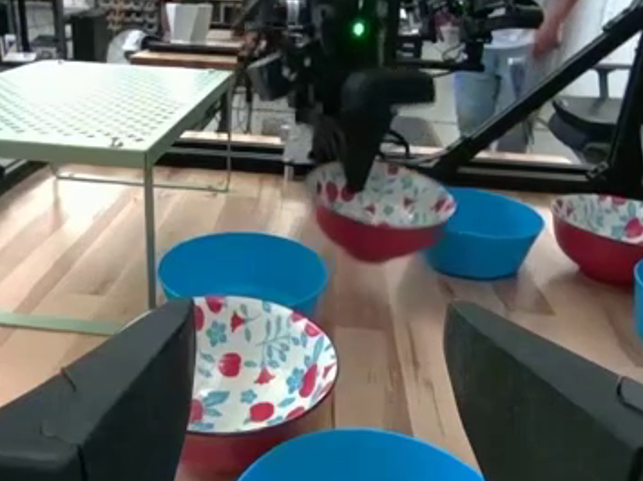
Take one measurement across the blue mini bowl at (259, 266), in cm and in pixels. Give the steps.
Actual size ≈ 11.9 cm
Opposite edges: (161, 259), (326, 280)
Size in the image = √((326 − 161)² + (280 − 259)²) = 166 px
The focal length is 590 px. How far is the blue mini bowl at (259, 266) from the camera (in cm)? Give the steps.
Depth = focal length × actual size ÷ size in the image = 590 × 11.9 ÷ 166 = 42.3 cm
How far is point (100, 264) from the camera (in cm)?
51.7
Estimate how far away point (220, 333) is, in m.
0.35
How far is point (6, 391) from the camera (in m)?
0.36
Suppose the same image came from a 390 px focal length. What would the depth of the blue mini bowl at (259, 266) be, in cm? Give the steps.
Depth = focal length × actual size ÷ size in the image = 390 × 11.9 ÷ 166 = 28.0 cm
